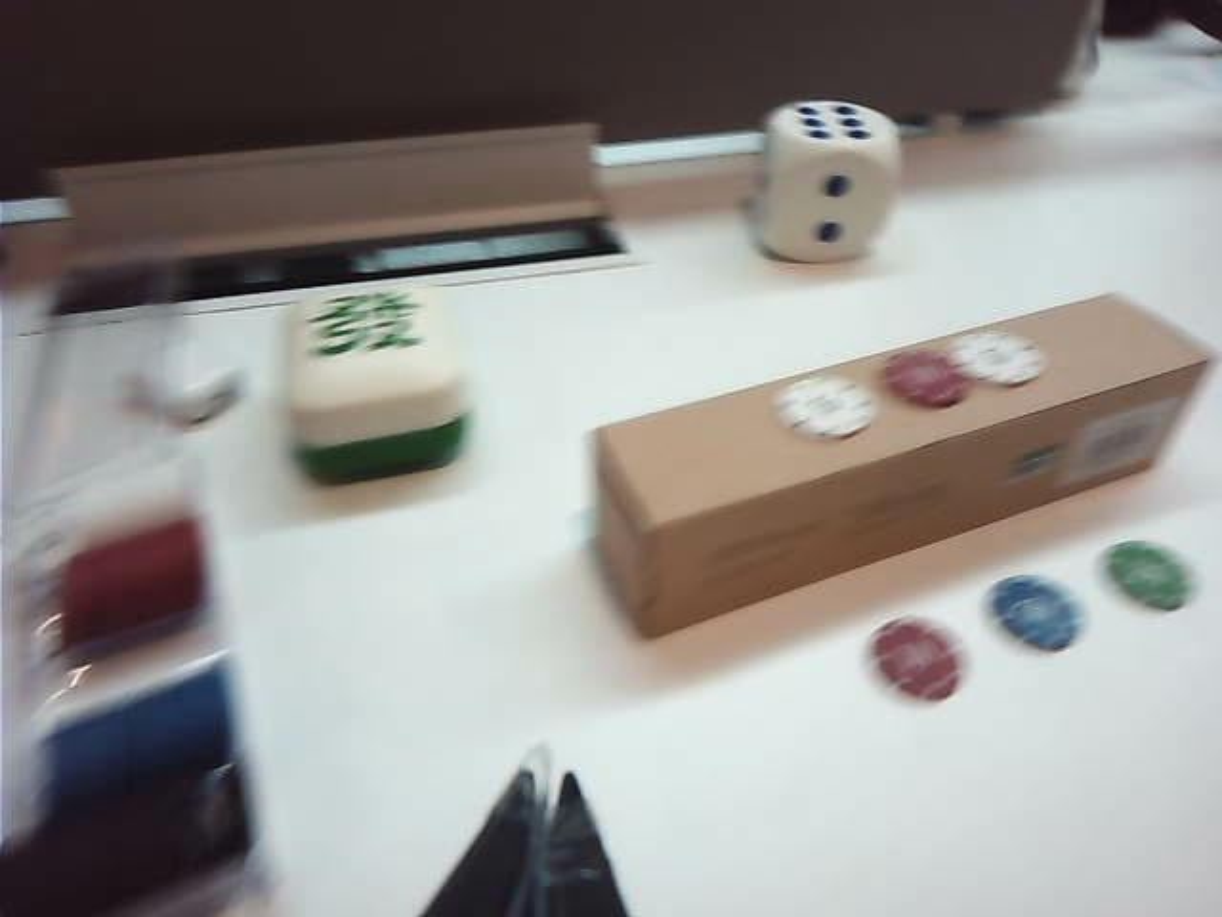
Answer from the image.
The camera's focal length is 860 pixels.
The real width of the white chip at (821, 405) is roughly 4.2 cm.
